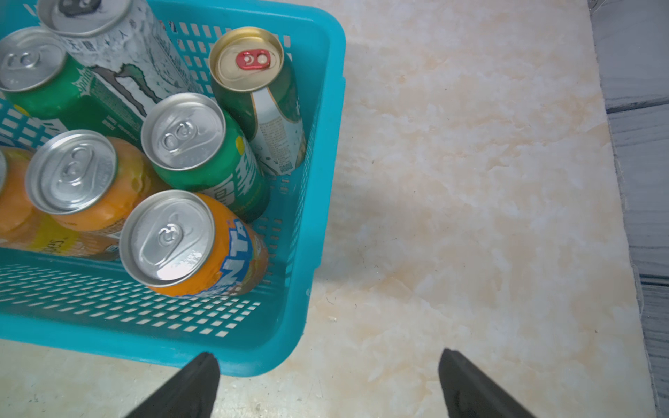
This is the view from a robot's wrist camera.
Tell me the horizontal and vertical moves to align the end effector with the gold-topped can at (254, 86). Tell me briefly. About 0.054 metres left and 0.093 metres up.
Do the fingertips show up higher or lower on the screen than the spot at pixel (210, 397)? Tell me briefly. The fingertips are higher in the 2D image.
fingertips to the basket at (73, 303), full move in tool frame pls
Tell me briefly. Go 0.183 metres left, 0.035 metres down and 0.059 metres forward.
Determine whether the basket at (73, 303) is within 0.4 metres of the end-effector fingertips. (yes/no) yes
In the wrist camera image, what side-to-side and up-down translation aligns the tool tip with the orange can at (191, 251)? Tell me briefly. Shift it 0.080 metres left and 0.013 metres up.
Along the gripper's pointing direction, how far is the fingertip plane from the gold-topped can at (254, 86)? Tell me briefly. Roughly 0.120 metres.
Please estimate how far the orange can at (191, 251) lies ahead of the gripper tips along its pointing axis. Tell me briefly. The orange can at (191, 251): 0.050 metres.
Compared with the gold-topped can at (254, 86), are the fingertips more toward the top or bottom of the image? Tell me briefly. The fingertips are nearer the bottom of the image than the gold-topped can at (254, 86).
